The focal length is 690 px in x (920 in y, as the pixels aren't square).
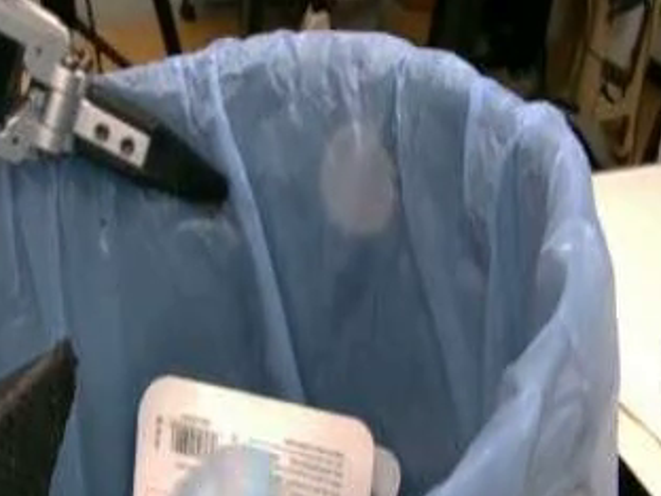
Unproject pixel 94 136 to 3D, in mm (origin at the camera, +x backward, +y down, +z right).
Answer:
(-255, -30, -88)

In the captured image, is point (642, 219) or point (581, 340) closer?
point (581, 340)

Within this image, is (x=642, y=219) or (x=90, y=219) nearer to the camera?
(x=90, y=219)

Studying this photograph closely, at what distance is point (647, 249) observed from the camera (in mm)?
349

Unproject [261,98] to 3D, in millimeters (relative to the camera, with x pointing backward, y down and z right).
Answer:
(-274, -43, -27)

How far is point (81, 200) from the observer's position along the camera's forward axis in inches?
10.50

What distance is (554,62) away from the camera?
2204 mm

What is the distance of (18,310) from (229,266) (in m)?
0.084

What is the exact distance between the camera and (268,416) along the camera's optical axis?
0.898ft

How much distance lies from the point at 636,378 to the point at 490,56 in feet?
6.772

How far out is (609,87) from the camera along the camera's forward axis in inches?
90.43

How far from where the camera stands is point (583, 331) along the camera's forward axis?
0.165m

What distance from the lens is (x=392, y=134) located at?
26.5 cm

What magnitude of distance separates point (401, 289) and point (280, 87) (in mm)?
76

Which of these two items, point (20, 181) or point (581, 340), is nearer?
point (581, 340)

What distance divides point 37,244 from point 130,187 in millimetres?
39

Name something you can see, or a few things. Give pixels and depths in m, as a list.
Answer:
- bin (176, 299): 0.288 m

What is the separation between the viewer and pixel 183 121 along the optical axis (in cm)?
27.4
